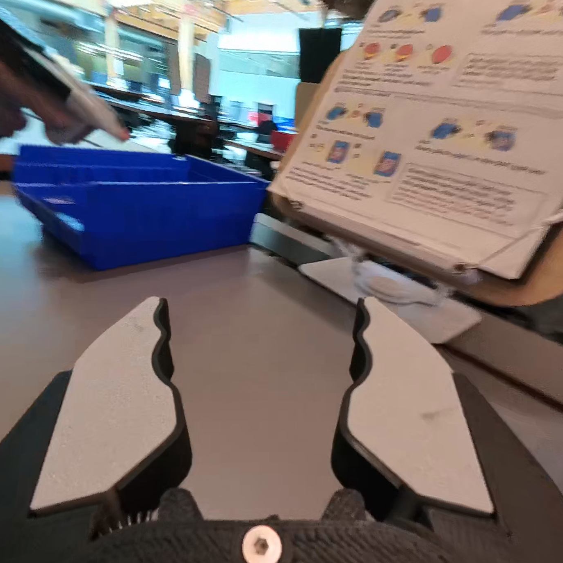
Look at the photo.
For this image, determine the depth of the blue bin at 140,200. In cm, please. Answer: Roughly 38 centimetres.
Check which of the spot at pixel 391,126 and the spot at pixel 525,293 is farther from the camera. Answer: The more distant is the spot at pixel 391,126.
Estimate the camera's range to the spot at pixel 17,393. In cm, please. Answer: Looks like 21 centimetres.
Next: depth of the spot at pixel 363,54 minus depth of the spot at pixel 207,379. In cm, please. Answer: Roughly 18 centimetres farther from the camera.
If I drew a straight line from the spot at pixel 363,54 to the blue bin at 140,200, how long would it be (cm)? Answer: That's roughly 32 centimetres.
Is the spot at pixel 454,443 farther from the camera than the spot at pixel 354,161? Answer: No
Checking: how far is the spot at pixel 207,379 from the spot at pixel 17,393 (cm)? Answer: Close to 13 centimetres.
